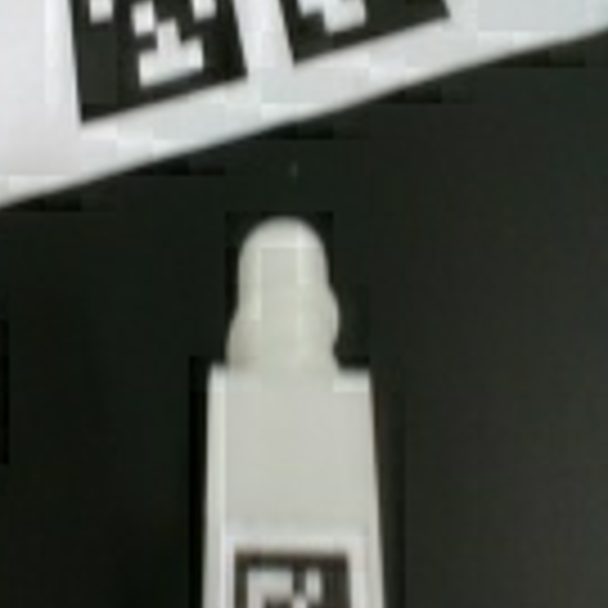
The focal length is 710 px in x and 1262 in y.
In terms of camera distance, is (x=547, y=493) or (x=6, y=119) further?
(x=6, y=119)

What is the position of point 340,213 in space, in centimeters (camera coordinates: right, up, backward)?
(0.9, 1.3, -18.8)

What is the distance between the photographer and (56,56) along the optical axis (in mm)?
200

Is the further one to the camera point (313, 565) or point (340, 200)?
point (340, 200)

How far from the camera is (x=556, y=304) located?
0.184 meters

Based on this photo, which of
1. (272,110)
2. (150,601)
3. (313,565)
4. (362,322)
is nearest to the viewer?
(313,565)

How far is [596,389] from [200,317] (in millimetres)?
94

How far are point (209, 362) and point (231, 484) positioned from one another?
0.156 feet

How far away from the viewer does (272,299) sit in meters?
0.145

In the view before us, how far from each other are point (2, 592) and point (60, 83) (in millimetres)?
86

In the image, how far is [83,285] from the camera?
174 millimetres

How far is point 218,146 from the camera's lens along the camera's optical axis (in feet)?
0.633

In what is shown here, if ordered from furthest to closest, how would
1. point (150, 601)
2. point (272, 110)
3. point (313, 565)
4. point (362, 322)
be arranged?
1. point (272, 110)
2. point (362, 322)
3. point (150, 601)
4. point (313, 565)

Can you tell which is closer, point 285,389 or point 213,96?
point 285,389

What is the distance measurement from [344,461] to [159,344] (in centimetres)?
6.0

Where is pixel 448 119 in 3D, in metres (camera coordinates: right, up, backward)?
(0.040, 0.029, -0.203)

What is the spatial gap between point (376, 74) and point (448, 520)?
0.079 m

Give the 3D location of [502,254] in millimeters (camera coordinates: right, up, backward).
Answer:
(50, 7, -188)

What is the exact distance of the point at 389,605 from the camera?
153 millimetres

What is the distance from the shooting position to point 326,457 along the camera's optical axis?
128mm

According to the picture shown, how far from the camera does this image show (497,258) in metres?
0.187

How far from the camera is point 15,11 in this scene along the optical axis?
0.672ft

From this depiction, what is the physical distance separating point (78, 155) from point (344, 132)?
0.073m
